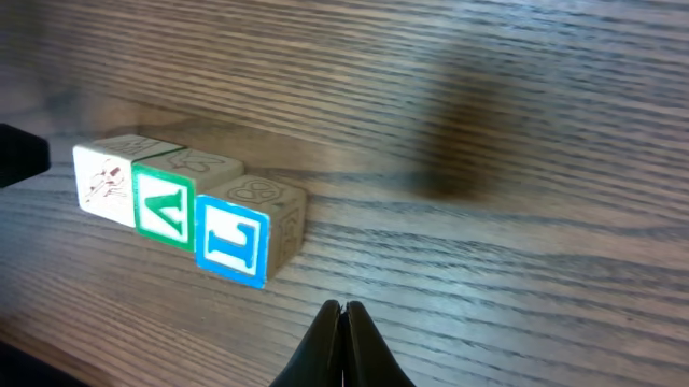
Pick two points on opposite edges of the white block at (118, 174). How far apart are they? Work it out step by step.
True size ≈ 3.9 cm
Edges: (103, 216), (133, 134)
Size in pixels = √((133 − 103)² + (216 − 134)²) = 87 px
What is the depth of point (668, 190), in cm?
10.2
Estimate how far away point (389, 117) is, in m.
0.12
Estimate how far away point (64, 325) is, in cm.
23.3
